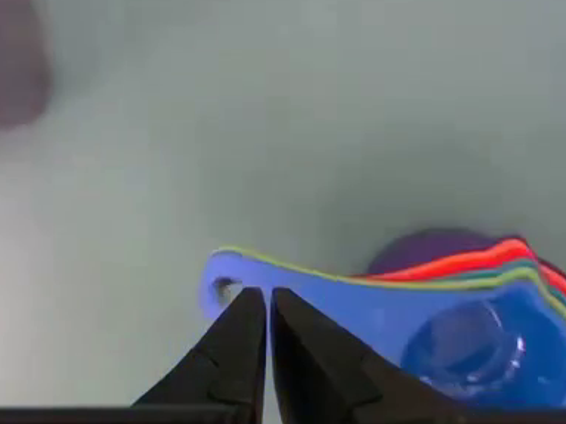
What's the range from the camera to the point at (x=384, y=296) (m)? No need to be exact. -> 0.14 m
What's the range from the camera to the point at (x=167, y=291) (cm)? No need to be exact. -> 23 cm
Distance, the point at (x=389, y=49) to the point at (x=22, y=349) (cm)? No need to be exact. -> 23 cm
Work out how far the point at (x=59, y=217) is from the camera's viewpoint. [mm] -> 219 mm
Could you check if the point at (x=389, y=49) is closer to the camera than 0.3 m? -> Yep
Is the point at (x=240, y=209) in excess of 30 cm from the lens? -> Nope
